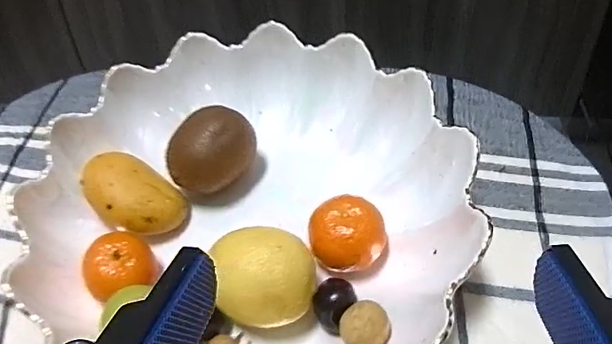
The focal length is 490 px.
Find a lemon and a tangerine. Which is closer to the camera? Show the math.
Lemon: pixel (267, 280), depth ≈ 23.4 cm
Tangerine: pixel (347, 226), depth ≈ 27.2 cm
Compare the depths: 23.4 < 27.2
Answer: lemon
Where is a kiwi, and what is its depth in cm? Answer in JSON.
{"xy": [213, 147], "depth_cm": 30.1}
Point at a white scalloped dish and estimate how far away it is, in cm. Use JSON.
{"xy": [337, 125], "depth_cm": 35.2}
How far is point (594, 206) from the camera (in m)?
0.333
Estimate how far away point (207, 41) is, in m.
0.356
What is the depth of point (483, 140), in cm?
37.9
